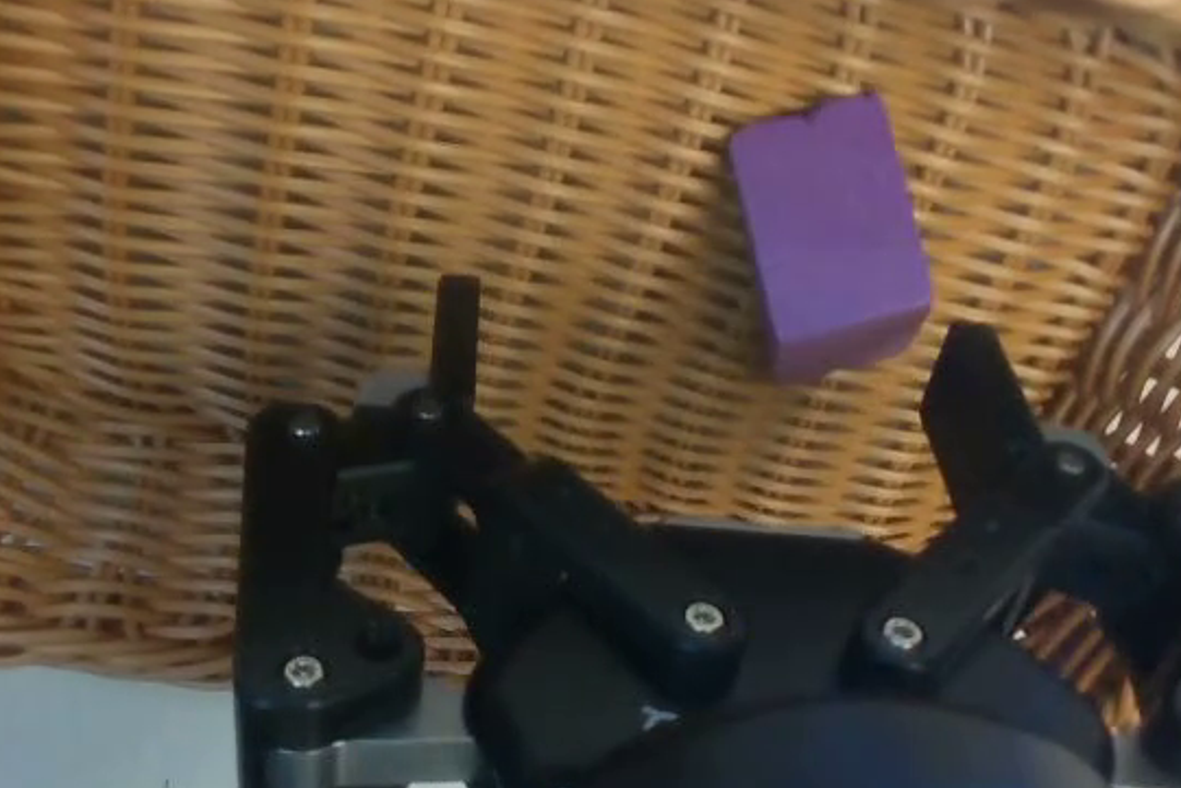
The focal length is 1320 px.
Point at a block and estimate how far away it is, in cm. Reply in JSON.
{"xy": [828, 232], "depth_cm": 24.9}
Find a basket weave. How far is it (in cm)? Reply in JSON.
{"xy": [138, 239], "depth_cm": 26.3}
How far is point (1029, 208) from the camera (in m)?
0.270
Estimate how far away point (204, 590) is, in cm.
28.3
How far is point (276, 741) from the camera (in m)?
0.141
